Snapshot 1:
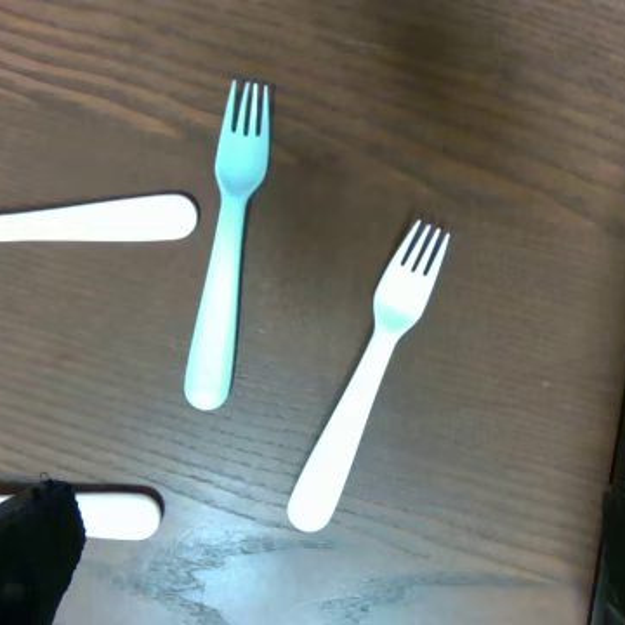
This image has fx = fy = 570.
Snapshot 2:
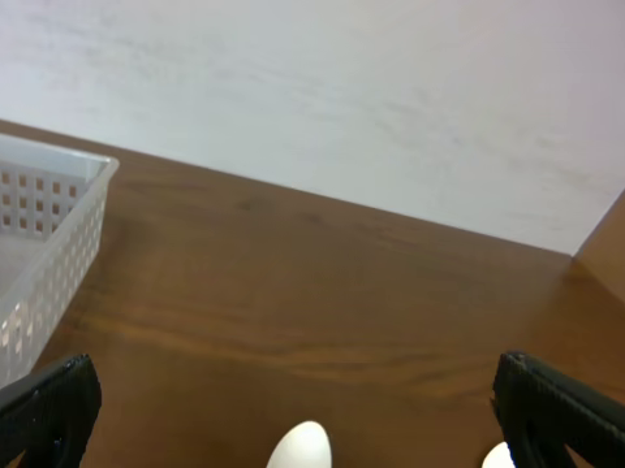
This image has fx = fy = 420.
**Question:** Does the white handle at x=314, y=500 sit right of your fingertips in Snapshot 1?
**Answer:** No

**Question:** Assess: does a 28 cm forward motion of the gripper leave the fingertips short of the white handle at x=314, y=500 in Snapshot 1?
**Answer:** No

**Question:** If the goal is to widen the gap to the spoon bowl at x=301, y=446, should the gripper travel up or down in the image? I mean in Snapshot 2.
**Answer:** Up

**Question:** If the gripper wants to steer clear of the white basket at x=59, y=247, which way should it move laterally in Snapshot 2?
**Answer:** Right

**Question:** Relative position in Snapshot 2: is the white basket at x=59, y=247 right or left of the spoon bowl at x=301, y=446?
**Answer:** Left

